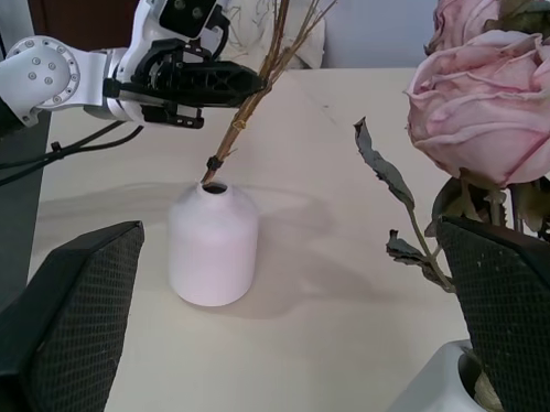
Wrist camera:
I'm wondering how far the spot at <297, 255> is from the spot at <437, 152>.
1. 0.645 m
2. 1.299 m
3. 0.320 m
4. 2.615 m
3
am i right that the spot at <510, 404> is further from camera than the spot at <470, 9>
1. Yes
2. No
2
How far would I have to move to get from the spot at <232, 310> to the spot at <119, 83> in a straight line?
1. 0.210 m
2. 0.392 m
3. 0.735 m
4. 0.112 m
1
